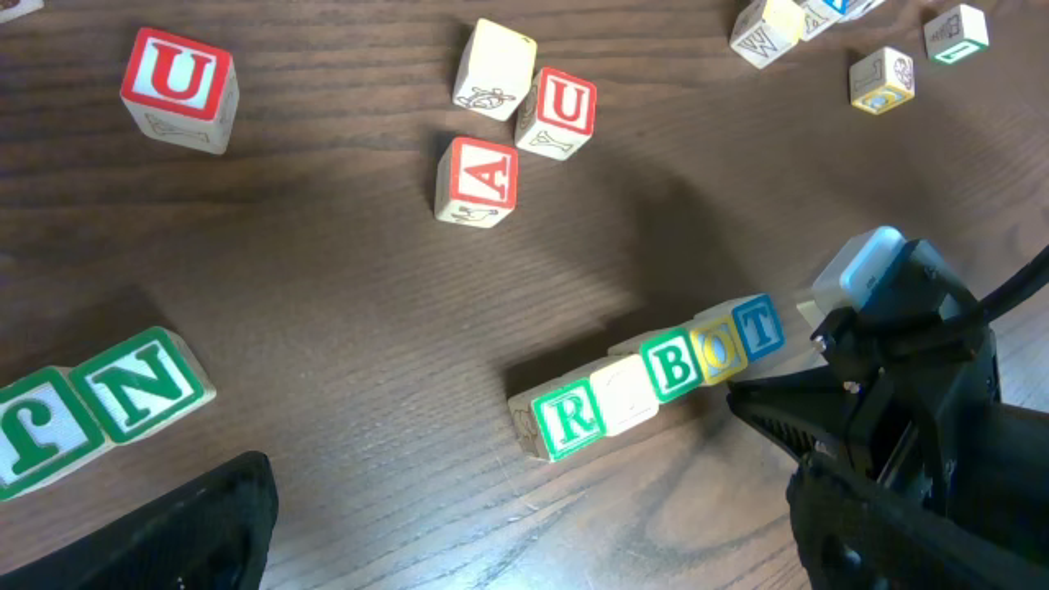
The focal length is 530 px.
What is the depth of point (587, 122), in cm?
26.1
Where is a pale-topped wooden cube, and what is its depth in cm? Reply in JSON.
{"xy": [497, 64], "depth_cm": 24.5}
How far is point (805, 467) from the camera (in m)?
0.092
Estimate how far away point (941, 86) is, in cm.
44.4
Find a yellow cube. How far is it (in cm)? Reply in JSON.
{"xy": [882, 72], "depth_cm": 36.8}
